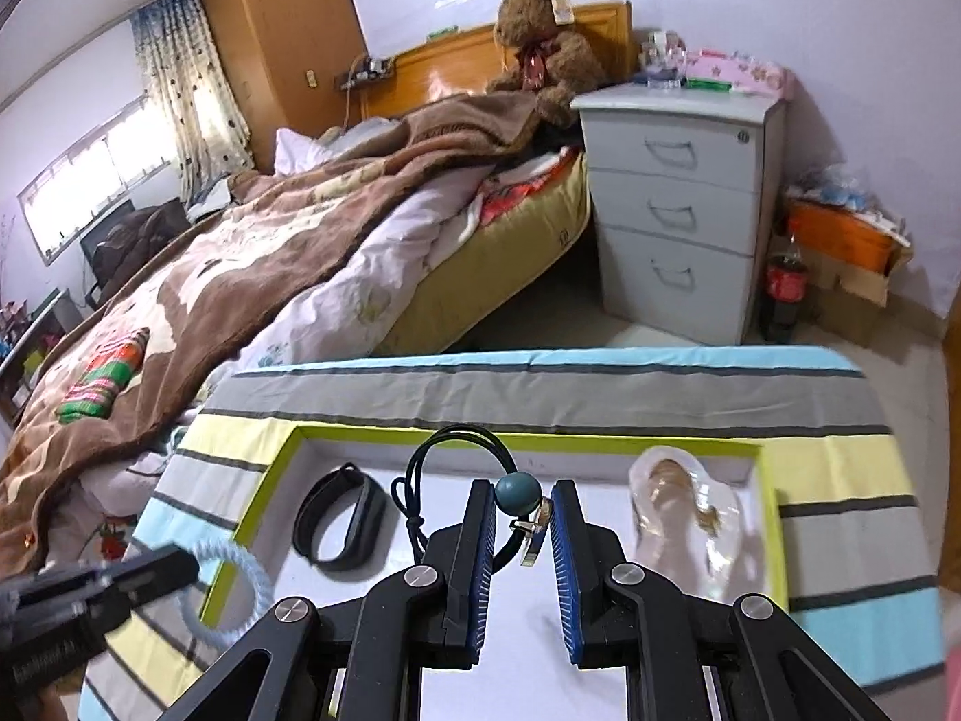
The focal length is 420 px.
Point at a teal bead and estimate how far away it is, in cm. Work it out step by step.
Position in the image: (515, 492)
Endpoints: (513, 472), (522, 516)
Apparent span = √((522 − 513)² + (516 − 472)²) = 45 px
Actual span ≈ 1.3 cm
Distance = focal length × actual span / apparent span = 420 × 1.3 / 45 = 12.1 cm
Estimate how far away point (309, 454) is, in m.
0.255
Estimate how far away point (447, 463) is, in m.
0.236
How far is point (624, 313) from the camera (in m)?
1.057
